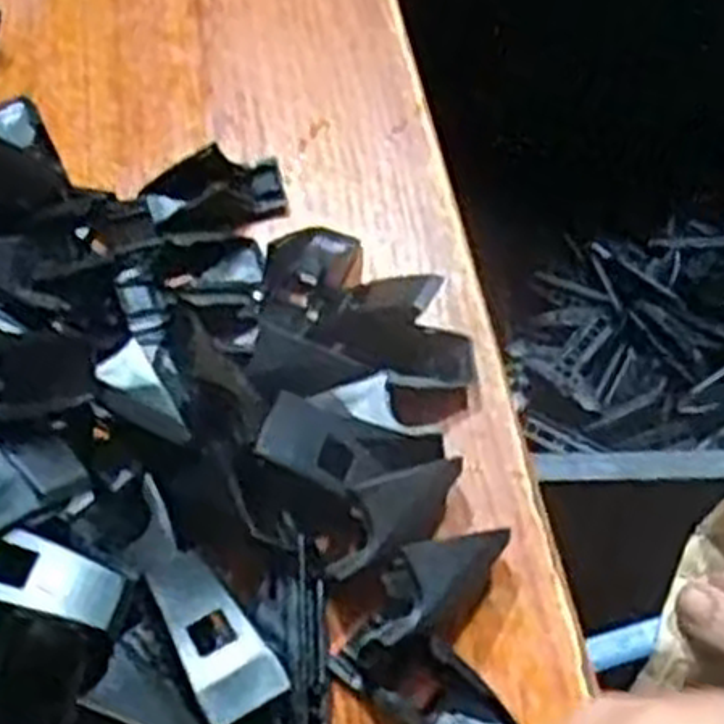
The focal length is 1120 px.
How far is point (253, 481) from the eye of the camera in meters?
0.253

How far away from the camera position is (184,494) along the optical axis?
0.258m

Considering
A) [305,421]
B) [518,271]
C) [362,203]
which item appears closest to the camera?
[305,421]

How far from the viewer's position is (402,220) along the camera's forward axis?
1.031ft

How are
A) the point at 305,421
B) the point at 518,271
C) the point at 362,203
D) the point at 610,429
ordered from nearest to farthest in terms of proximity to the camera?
1. the point at 305,421
2. the point at 362,203
3. the point at 610,429
4. the point at 518,271

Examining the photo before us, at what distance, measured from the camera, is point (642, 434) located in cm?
78.9

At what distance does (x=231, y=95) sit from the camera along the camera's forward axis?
0.344 metres

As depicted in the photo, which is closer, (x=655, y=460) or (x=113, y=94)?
(x=113, y=94)

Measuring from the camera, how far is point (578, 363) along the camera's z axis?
0.823 metres

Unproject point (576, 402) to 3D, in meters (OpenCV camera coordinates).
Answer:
(0.153, 0.028, 0.803)

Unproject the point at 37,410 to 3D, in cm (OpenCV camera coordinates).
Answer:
(-7.1, 1.0, 24.7)

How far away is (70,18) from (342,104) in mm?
103

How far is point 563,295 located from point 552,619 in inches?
24.89

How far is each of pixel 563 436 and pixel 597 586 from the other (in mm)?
122

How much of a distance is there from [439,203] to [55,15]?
0.502 ft

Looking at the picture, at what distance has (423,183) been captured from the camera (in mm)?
319

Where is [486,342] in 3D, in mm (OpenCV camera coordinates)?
(32, -5, 291)

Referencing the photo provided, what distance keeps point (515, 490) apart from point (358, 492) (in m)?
0.043

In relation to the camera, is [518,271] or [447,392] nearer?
[447,392]

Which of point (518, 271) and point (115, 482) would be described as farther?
point (518, 271)

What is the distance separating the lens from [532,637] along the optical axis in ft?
0.836

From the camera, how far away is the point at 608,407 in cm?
80.2
